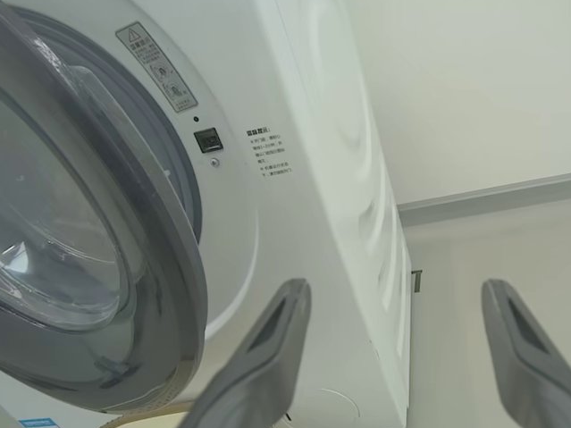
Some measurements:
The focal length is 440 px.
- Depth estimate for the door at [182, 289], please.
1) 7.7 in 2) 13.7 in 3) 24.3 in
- 2)
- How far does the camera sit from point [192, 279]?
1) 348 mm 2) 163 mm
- 1)
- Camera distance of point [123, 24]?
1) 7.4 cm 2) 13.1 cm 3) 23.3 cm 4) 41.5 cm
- 4)
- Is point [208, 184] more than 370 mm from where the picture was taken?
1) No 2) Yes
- 2)
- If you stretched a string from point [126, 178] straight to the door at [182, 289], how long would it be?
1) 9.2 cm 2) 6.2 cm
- 1)
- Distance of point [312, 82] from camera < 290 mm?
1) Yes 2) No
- 2)
